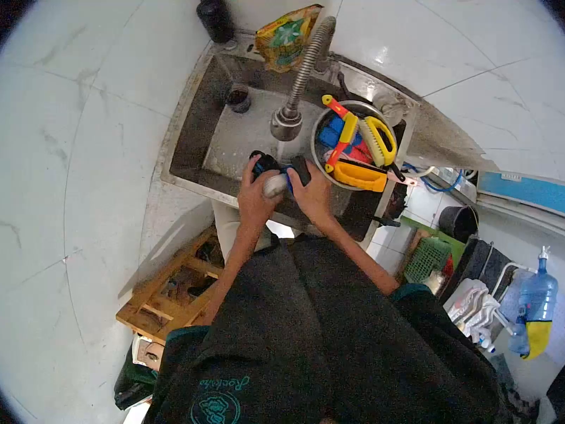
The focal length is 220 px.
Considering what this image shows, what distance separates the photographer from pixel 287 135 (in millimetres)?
325

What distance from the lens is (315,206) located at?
41.2cm

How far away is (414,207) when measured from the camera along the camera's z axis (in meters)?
1.265

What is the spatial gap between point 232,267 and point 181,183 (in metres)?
0.270

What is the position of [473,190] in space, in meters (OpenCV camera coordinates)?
(1.314, -0.164, 1.057)

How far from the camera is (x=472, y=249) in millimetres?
638

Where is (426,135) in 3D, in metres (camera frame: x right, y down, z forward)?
(0.557, -0.303, 0.672)

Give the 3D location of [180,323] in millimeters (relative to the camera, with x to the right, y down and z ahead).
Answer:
(-296, 317, 513)

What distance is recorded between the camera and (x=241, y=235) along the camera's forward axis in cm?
44.6

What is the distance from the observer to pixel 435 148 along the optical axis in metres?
0.737

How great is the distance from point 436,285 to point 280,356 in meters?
0.766

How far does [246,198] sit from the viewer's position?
1.462 feet

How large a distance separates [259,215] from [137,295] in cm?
48.5

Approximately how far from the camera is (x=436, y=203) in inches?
48.35

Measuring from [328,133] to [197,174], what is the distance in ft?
1.358

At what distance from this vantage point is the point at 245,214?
1.464ft

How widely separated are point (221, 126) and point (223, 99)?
0.100 meters

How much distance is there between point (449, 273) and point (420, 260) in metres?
0.435
